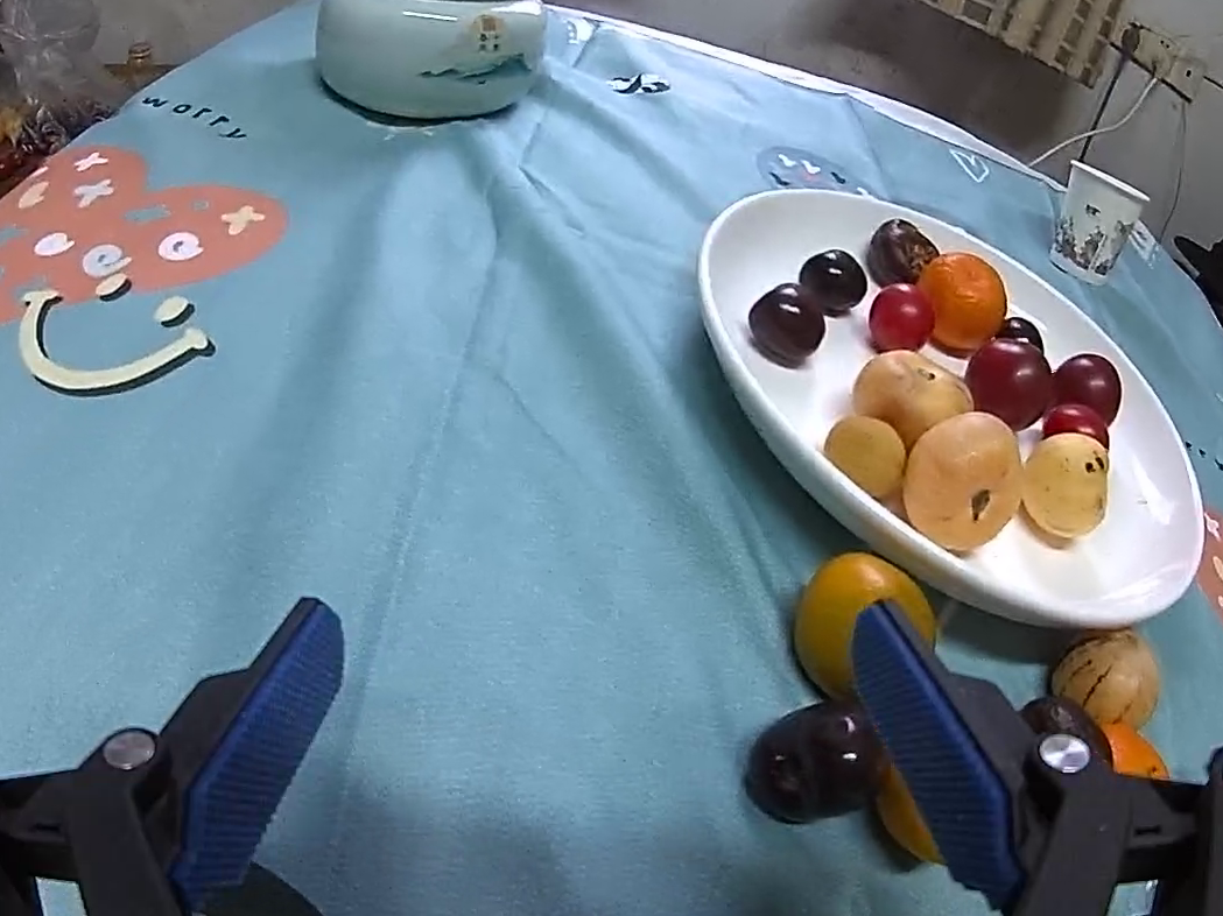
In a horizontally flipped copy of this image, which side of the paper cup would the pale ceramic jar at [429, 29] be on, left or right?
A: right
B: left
A
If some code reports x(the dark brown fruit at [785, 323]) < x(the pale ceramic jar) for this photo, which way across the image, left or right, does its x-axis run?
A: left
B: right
A
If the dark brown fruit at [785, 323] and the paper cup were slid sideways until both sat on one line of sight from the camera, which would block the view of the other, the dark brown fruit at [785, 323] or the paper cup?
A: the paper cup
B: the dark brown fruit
B
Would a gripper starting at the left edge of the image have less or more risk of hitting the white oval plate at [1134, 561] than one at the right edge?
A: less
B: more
A
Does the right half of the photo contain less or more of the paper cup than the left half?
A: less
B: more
B
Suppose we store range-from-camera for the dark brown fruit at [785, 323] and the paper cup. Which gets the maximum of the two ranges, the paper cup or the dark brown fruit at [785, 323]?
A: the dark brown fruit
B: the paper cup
B
